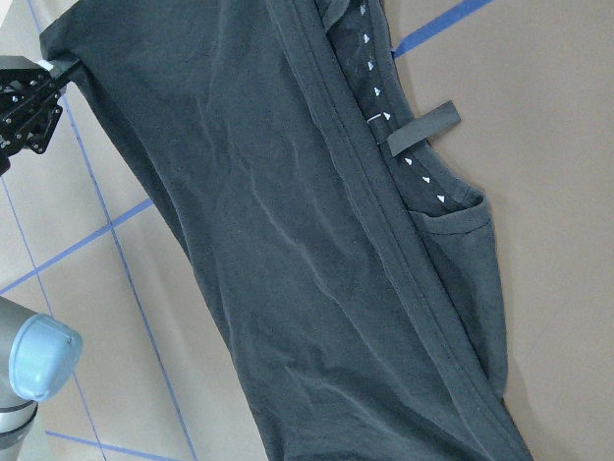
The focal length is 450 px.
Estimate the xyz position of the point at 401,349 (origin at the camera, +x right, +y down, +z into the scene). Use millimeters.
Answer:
(81, 102, 390)

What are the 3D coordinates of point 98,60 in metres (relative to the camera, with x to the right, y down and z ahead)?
(-0.249, -0.203, 0.542)

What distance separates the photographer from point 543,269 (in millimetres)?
303

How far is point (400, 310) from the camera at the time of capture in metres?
0.38

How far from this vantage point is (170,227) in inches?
22.75

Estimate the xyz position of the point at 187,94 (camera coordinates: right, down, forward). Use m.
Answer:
(-0.130, -0.147, 0.492)

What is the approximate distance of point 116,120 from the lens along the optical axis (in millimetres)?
569

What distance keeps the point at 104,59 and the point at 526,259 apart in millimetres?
506

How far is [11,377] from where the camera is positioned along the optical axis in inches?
16.24

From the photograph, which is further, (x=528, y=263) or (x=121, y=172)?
(x=121, y=172)

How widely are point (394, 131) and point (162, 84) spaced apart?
29.4cm

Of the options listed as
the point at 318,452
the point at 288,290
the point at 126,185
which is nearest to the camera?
the point at 288,290

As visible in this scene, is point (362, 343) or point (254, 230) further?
point (254, 230)

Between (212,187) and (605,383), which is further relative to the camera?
(212,187)

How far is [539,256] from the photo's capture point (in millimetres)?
303

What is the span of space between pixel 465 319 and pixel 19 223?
95.9 cm

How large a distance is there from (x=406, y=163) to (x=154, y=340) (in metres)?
0.51

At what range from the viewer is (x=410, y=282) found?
0.36 meters

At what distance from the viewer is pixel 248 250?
19.40 inches

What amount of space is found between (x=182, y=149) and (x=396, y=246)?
0.28 m

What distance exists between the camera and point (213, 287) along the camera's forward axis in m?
0.55

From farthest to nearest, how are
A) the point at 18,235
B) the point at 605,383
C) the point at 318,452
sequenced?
the point at 18,235, the point at 318,452, the point at 605,383

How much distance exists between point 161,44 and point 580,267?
0.45m
